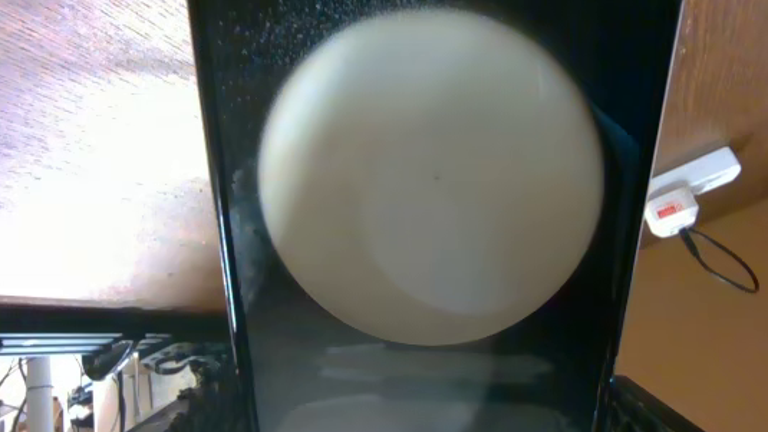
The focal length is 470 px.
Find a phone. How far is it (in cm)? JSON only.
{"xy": [432, 233], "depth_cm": 7.9}
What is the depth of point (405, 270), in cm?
8.2
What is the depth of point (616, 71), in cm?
7.1
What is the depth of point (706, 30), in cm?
27.8
